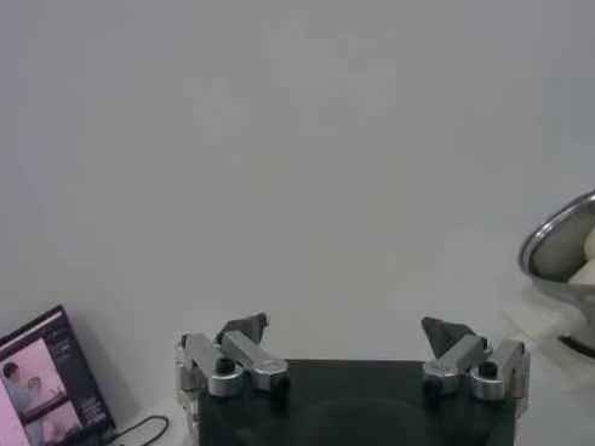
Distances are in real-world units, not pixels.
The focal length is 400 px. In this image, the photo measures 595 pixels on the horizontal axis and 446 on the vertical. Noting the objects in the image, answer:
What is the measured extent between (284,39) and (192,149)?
0.25m

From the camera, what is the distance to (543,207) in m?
0.63

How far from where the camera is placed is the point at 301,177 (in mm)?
705

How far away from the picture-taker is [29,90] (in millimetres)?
786

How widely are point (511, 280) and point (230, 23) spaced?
2.153 ft

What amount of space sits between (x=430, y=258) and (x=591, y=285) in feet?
1.28

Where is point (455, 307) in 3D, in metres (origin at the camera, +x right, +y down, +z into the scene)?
(0.278, 0.148, 0.680)

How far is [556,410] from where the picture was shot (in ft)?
1.57

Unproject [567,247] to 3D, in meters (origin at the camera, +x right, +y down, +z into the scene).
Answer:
(0.326, 0.030, 0.453)

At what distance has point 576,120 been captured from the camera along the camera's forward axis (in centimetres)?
60.2

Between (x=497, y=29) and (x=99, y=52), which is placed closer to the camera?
(x=497, y=29)

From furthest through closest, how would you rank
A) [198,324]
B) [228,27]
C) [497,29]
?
1. [198,324]
2. [228,27]
3. [497,29]

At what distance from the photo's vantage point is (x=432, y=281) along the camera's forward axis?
68.3 cm

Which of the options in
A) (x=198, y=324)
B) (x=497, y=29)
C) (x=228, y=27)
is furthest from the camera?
(x=198, y=324)

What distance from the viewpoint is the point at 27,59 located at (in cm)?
78.0

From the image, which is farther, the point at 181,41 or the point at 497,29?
the point at 181,41

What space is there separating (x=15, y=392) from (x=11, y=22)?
699 mm

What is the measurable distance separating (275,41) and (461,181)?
394mm

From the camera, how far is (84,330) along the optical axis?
82.0 cm

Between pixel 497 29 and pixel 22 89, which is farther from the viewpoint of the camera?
pixel 22 89

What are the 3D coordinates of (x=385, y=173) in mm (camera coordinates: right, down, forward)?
(152, -84, 675)

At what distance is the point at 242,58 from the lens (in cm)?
70.0

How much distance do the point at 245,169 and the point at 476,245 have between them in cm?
42.6
